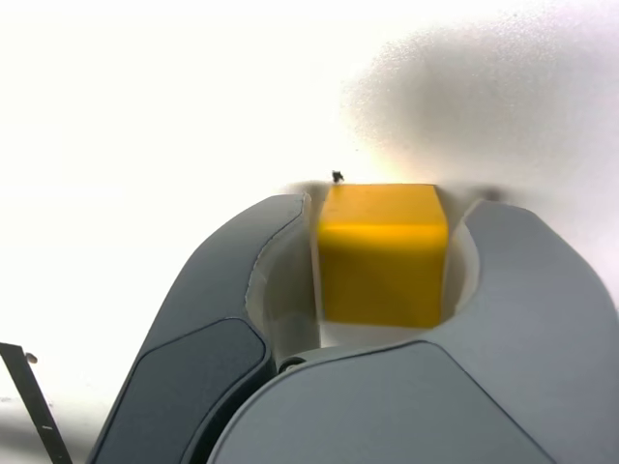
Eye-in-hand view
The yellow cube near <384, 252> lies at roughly 4.5 in from the camera.
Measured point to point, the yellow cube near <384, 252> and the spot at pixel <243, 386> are 2.5 in apart.
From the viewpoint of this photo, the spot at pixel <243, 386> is 2.6 in away.
